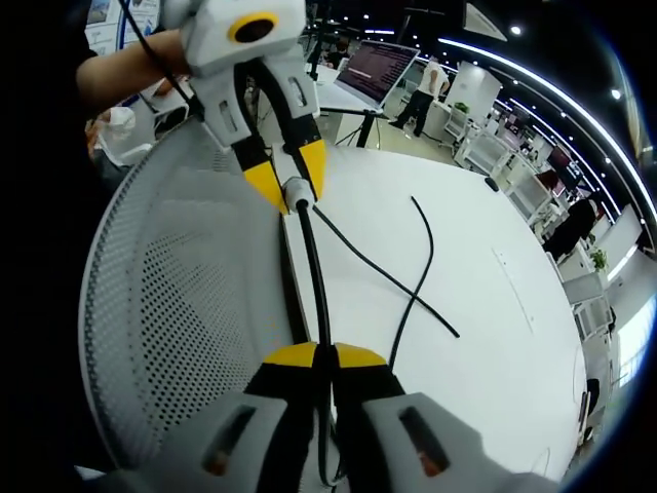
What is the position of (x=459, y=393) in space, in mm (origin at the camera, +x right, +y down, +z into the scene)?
(219, 242, 253)

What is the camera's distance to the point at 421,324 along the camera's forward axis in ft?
1.06

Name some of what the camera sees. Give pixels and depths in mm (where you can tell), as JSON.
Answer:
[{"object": "gland", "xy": [299, 191], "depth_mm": 139}, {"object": "cable", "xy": [317, 278]}]

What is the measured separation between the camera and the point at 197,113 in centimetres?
10.0

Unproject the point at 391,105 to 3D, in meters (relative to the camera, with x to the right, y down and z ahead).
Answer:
(1.523, -3.481, 4.251)

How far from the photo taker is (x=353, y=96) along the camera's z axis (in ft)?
1.97

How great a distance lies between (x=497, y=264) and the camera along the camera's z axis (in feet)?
1.57

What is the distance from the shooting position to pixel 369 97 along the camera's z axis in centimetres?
54.6

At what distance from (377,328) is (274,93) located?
1.026 ft

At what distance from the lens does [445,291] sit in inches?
14.85

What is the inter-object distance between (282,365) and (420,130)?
4.45 meters

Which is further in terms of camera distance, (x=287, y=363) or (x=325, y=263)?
(x=325, y=263)

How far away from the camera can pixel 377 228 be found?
0.43 m

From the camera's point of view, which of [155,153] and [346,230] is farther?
[346,230]

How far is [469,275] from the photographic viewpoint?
422mm

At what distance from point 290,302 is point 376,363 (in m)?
0.24

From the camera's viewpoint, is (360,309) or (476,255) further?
(476,255)

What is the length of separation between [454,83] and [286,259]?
6.59 m
